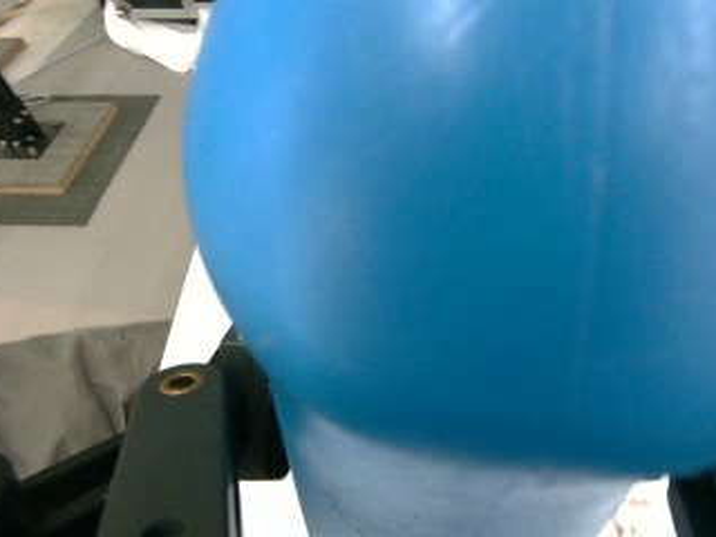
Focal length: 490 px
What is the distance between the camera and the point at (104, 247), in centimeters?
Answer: Approximately 123.7 centimeters
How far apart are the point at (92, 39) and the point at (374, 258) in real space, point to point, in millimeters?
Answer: Approximately 2294 millimeters
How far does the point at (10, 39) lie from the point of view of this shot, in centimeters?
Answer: Approximately 190.4 centimeters
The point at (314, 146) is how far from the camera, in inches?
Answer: Approximately 1.9 inches
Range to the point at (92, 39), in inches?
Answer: Approximately 75.2 inches
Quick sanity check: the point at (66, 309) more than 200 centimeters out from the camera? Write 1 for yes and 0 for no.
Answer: 0
